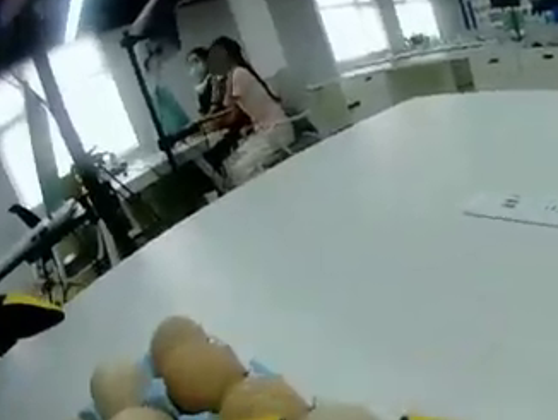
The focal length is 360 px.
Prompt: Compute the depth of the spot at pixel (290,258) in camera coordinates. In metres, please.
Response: 0.336 metres.

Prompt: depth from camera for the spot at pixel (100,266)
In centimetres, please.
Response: It's 183.9 centimetres away.

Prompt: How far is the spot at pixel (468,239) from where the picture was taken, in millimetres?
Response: It's 249 millimetres away.

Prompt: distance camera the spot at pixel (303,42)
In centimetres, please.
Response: Estimated at 397.3 centimetres.

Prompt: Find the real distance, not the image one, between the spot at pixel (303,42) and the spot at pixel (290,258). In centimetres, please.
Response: Roughly 418.2 centimetres.

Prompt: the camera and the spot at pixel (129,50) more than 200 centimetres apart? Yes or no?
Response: No.

